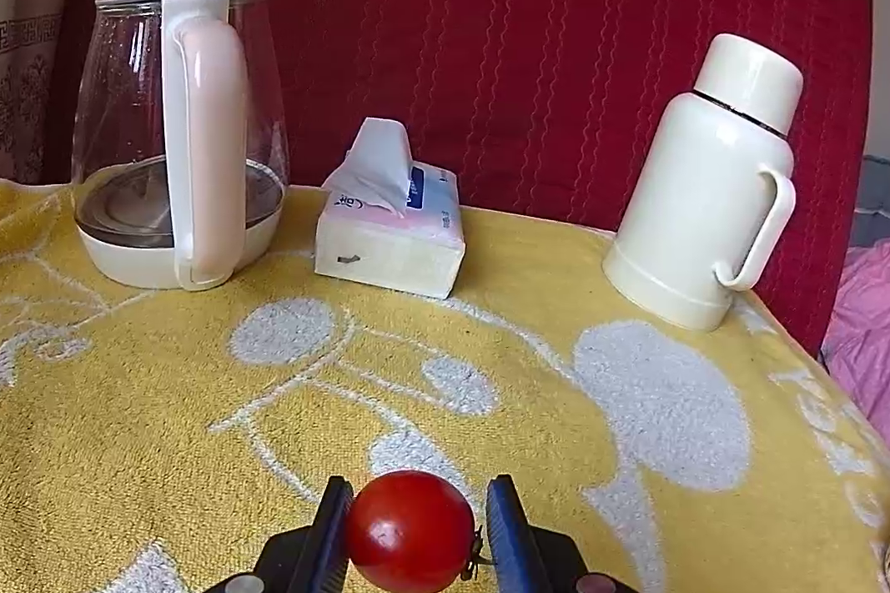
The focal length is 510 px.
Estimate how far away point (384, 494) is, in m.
0.107
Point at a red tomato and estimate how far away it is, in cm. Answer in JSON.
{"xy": [408, 525], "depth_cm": 10.3}
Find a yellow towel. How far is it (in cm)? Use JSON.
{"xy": [32, 439], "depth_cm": 17.7}
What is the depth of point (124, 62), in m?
0.215
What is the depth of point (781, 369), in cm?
37.6
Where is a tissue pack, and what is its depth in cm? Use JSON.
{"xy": [389, 224], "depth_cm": 30.8}
